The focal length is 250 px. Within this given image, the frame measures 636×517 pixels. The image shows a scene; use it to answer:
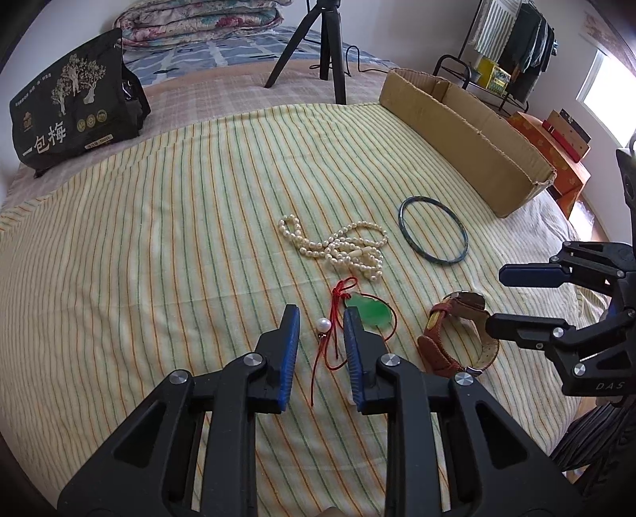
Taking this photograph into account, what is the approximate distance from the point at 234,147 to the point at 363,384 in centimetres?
22.0

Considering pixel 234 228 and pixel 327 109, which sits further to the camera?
pixel 327 109

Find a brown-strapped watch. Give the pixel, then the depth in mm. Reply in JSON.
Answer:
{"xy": [437, 346], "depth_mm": 121}

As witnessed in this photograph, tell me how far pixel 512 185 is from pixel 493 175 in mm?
25

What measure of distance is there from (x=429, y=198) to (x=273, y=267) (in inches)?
6.04

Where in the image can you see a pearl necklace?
(341, 250)

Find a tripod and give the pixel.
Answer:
(329, 52)

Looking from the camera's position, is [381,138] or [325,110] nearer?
[381,138]

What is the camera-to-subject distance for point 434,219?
0.197m

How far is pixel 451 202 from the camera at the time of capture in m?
0.215

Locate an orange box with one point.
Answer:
(557, 151)

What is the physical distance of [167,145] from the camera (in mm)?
202

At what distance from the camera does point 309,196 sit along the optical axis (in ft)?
0.610

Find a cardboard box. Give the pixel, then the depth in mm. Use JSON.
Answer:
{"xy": [469, 131], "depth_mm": 206}

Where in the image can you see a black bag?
(67, 103)

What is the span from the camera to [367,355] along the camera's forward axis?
82 millimetres

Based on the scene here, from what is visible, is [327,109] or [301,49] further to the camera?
[301,49]

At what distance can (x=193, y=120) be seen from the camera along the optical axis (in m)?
0.235

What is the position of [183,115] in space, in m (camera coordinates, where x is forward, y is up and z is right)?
(0.241, 0.170, -0.171)

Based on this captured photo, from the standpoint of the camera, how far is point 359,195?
19.5 centimetres

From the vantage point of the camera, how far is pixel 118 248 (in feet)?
0.445

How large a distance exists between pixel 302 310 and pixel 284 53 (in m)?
0.360

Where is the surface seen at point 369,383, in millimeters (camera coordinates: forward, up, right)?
(69, -43, 16)
